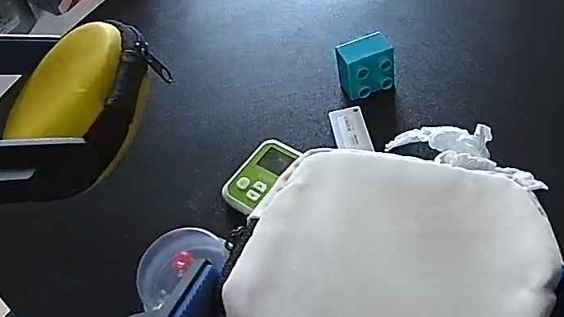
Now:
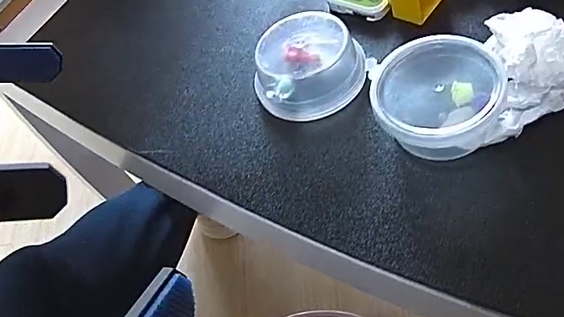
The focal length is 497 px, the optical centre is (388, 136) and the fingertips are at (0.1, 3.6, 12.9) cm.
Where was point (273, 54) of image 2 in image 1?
[159, 262]
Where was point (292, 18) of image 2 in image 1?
[181, 230]
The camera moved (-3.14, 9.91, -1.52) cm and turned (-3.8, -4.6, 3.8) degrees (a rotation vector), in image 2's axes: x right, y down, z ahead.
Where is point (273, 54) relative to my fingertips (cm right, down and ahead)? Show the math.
In image 1: (159, 262)
Lens distortion: too large to triangulate
Estimated depth ~ 24.1 cm
Right of the camera ~ -5.7 cm
Down from the camera ~ -4.1 cm
Offset = (right, down, depth) - fingertips = (-5.7, -4.1, 24.1) - (0.1, 3.6, 12.9) = (-5.8, -7.7, 11.2) cm
Between the fingers? no
